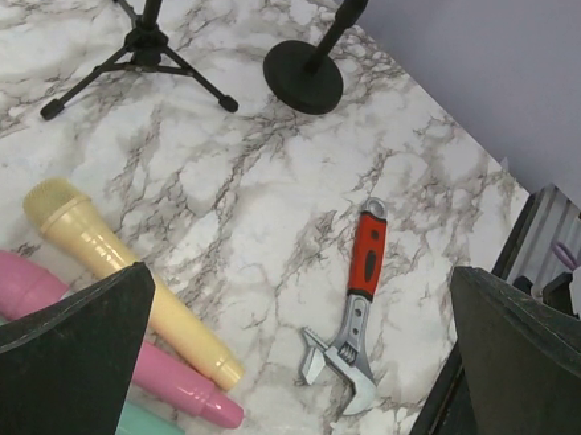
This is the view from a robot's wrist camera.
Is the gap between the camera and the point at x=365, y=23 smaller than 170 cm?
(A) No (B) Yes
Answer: B
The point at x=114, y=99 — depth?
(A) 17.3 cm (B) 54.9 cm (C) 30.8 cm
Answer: B
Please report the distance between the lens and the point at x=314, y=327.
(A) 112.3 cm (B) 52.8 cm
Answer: B
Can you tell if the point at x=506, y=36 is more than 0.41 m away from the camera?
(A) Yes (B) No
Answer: A
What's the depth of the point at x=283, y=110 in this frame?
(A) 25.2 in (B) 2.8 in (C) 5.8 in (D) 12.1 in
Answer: A
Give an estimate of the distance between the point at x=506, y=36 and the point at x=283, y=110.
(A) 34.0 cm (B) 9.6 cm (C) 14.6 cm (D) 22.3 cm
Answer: A
